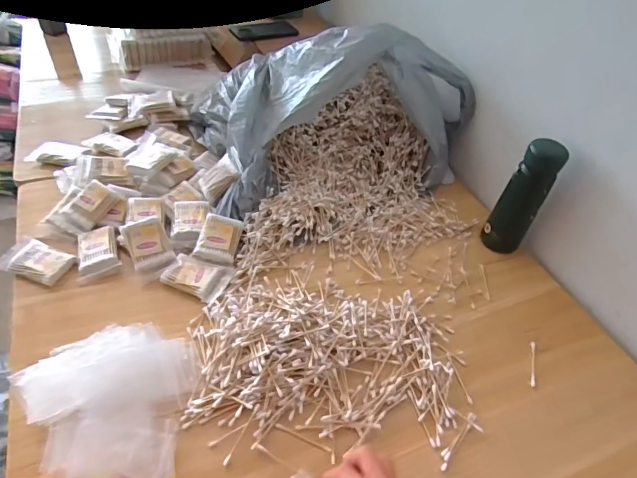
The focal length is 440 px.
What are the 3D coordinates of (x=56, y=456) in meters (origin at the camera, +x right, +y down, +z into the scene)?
(-0.267, 0.223, 0.447)

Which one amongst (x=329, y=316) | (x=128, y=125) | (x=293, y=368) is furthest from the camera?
(x=128, y=125)

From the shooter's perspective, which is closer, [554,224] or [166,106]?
[554,224]

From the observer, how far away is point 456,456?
18.92 inches

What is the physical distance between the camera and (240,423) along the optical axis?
0.485 metres

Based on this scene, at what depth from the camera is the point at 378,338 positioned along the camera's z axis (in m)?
0.560

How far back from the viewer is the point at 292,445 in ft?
1.569

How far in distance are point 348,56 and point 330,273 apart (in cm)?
35.9

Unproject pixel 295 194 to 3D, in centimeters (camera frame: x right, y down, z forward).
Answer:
(-3.8, -7.2, 70.2)

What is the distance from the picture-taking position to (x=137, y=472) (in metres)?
0.441

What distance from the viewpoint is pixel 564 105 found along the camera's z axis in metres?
0.598

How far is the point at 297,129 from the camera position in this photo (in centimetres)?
78.7

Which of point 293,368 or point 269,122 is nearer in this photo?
point 293,368

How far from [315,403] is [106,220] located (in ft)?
1.350

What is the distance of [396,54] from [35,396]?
702 millimetres

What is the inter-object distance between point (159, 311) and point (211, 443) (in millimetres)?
215

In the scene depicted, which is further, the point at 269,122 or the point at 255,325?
the point at 269,122

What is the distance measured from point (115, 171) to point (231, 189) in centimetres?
19.3

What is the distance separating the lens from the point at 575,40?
569mm

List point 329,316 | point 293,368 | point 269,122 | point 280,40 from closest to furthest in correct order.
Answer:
point 293,368 < point 329,316 < point 269,122 < point 280,40

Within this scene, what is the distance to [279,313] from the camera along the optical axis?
55.6 cm

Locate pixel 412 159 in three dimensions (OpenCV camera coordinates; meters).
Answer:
(0.171, -0.144, 0.796)

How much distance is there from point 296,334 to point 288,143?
1.253ft
